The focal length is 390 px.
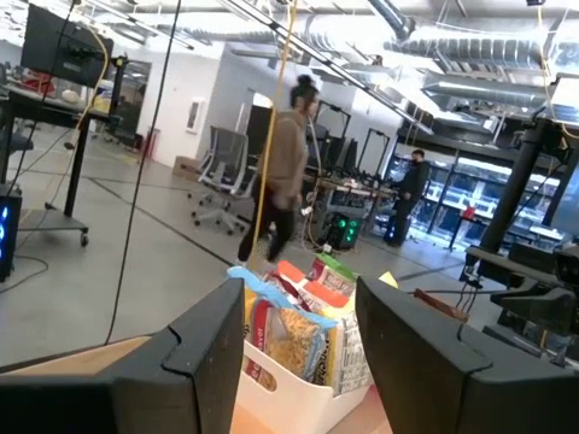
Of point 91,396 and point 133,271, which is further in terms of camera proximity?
point 133,271

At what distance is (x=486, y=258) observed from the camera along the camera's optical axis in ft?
3.624

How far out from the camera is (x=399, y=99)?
213.86 inches

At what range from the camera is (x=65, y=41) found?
2.408m

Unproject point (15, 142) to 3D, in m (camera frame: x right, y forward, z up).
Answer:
(-1.780, 2.396, 0.483)

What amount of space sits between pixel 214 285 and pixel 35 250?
1211mm

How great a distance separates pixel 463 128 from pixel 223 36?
346.6 centimetres

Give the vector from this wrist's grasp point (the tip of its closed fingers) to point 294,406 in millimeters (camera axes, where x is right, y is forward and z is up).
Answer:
(2, 213, -138)

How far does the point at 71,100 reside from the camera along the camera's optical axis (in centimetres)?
244.7

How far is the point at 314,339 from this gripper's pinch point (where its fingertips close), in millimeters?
226

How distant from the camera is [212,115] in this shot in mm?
5676

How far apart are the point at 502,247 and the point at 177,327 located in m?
1.264

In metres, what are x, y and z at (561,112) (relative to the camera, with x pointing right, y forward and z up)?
(2.895, 4.372, 1.116)

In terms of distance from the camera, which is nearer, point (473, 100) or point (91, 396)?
point (91, 396)

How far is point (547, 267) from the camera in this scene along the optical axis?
1038mm

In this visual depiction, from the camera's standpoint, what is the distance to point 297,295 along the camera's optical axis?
382 mm

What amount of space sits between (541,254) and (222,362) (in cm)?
118.0

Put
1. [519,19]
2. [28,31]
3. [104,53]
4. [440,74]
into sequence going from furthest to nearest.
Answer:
[440,74] → [519,19] → [104,53] → [28,31]

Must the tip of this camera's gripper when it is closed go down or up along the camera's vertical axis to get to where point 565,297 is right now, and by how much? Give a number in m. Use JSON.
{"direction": "down", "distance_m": 0.080}

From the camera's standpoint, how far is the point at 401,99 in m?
5.433

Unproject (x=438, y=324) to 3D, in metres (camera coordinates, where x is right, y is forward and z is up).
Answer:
(0.028, 0.076, -0.020)

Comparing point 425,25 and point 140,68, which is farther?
point 140,68

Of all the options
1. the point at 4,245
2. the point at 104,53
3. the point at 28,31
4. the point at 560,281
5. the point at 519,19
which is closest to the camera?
the point at 560,281

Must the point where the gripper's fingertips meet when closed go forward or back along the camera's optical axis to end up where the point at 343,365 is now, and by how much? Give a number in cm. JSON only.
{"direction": "forward", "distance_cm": 22.9}

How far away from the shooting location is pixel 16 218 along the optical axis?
6.475 feet

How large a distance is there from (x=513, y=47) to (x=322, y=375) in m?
4.730

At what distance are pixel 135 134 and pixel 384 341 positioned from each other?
19.317 ft
